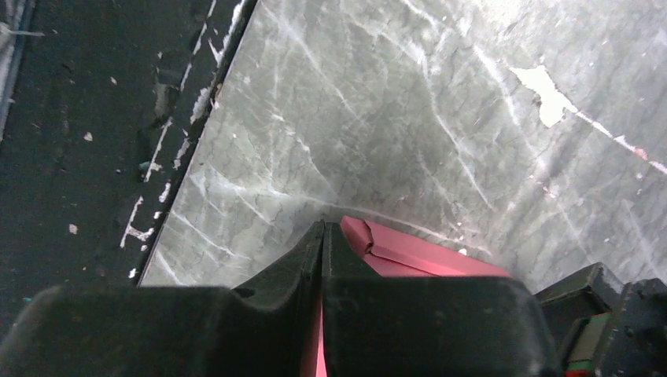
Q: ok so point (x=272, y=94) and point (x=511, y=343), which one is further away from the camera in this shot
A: Point (x=272, y=94) lies farther out.
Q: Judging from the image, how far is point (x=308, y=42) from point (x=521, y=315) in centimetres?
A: Around 12.0cm, point to point.
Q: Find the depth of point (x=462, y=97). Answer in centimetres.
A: 14.3cm from the camera.
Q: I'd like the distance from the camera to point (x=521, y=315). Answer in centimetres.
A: That's 3.2cm.
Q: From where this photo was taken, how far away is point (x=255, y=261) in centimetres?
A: About 15.8cm.
